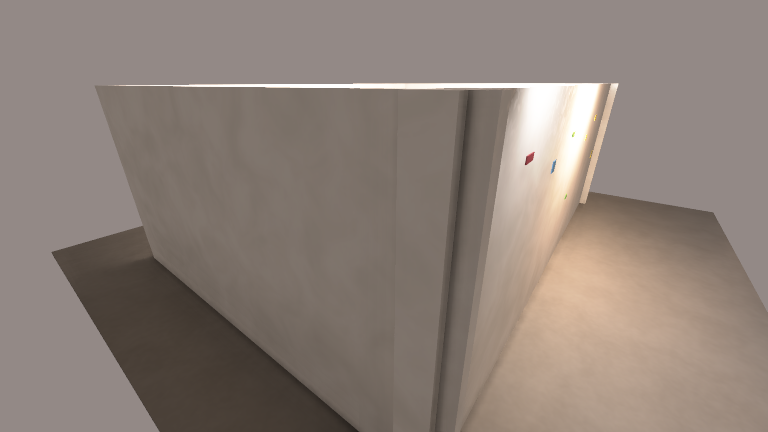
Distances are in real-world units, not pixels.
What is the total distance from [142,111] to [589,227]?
4.765 meters

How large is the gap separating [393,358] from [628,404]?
5.133 ft

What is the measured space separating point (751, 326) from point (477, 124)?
3.222 m

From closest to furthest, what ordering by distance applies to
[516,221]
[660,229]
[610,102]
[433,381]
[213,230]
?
[433,381], [516,221], [213,230], [660,229], [610,102]

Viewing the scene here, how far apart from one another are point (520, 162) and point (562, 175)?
1.435 metres

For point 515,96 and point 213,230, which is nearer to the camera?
point 515,96

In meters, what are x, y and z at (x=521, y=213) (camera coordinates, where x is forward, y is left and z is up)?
(1.557, -0.696, 0.013)

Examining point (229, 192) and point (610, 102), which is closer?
point (229, 192)

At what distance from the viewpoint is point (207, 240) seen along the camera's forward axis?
2.139 meters

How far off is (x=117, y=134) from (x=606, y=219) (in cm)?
560.5

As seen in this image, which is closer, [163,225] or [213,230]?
[213,230]

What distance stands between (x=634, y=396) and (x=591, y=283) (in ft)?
3.950

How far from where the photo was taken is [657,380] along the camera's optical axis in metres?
1.929

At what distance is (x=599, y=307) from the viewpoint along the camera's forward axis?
8.381ft

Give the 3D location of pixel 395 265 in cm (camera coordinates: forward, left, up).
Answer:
(100.5, -3.8, -16.2)

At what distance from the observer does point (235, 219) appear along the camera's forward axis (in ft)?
5.756

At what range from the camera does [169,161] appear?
2104 millimetres

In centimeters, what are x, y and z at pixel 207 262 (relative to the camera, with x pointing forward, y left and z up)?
(228.6, 131.1, -34.5)

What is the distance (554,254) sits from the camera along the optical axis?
10.966ft

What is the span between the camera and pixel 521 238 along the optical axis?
171.9 centimetres

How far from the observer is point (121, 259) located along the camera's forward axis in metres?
3.267

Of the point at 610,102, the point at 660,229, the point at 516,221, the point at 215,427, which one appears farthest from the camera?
the point at 610,102

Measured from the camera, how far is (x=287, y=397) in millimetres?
1830
